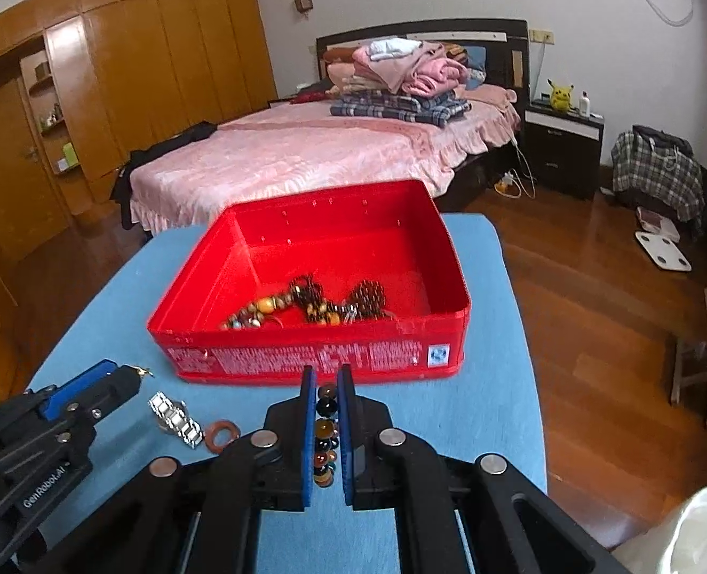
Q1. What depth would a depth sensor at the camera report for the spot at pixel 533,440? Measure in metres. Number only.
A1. 0.185

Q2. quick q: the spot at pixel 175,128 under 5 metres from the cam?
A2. yes

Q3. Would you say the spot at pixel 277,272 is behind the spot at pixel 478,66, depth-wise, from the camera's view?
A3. no

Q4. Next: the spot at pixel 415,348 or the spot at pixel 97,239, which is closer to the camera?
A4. spot at pixel 415,348

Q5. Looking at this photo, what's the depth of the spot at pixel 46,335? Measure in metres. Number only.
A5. 1.178

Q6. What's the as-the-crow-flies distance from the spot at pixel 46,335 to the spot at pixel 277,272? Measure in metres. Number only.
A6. 1.784

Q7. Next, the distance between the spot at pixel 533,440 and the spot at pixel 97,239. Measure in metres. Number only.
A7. 2.931

